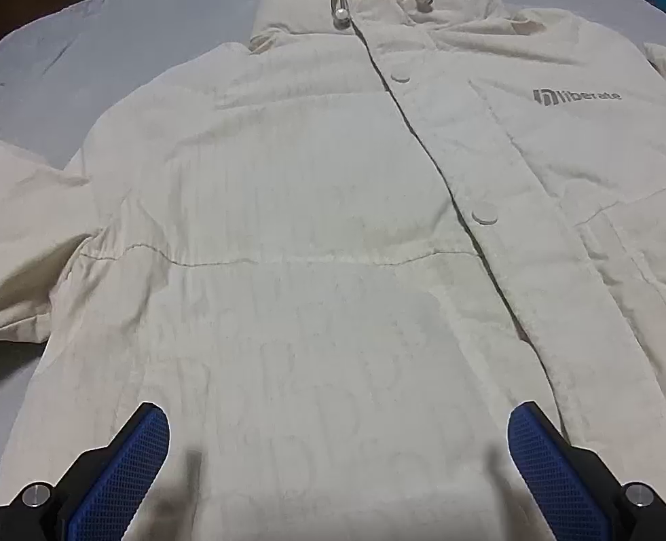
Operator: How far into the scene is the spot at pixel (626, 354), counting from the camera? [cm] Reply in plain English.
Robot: About 15.1 centimetres from the camera.
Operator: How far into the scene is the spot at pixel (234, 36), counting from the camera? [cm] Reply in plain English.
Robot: About 45.2 centimetres from the camera.
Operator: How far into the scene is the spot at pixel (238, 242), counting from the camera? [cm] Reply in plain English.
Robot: About 22.2 centimetres from the camera.
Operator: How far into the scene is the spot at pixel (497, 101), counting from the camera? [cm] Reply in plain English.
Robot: About 27.6 centimetres from the camera.
